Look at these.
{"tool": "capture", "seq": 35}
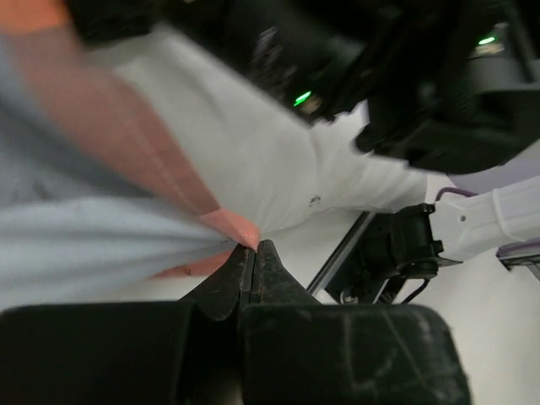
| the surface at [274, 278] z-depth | 0.096m. |
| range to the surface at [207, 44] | 0.116m. |
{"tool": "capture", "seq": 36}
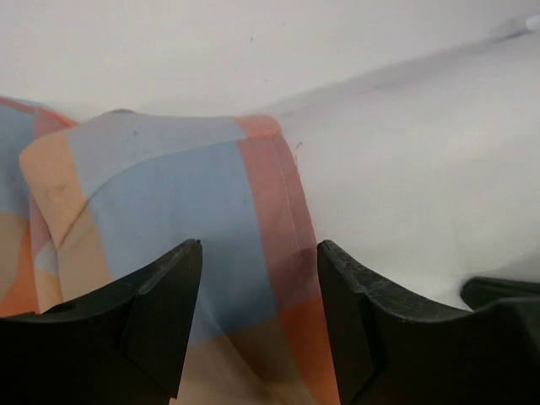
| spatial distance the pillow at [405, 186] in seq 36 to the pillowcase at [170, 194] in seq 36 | 0.135m. |
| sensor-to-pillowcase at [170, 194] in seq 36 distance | 0.173m. |
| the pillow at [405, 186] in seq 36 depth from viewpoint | 0.195m. |
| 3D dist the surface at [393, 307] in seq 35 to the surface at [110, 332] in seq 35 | 0.029m. |
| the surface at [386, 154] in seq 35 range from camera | 0.136m. |
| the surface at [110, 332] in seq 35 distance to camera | 0.033m. |
